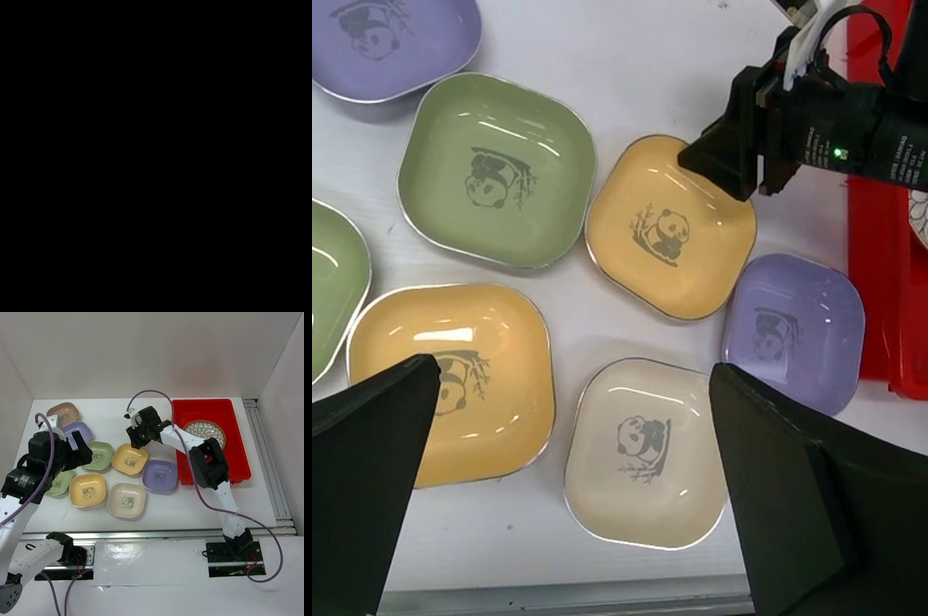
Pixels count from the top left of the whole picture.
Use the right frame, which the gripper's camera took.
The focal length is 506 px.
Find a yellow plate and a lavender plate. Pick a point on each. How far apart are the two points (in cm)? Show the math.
Yellow plate: pixel (457, 378), depth ~ 39.4 cm
Lavender plate: pixel (794, 331), depth ~ 49.0 cm
Offset across the image ~ 30.5 cm
Depth offset = 49.0 - 39.4 = 9.6 cm
Straight-line distance = sqrt(offset across the image**2 + depth offset**2) = sqrt(30.5**2 + 9.6**2) = 32.0 cm
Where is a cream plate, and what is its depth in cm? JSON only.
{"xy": [650, 450], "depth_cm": 43.5}
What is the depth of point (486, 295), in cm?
38.5
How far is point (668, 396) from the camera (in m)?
0.443
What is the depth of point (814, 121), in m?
0.329
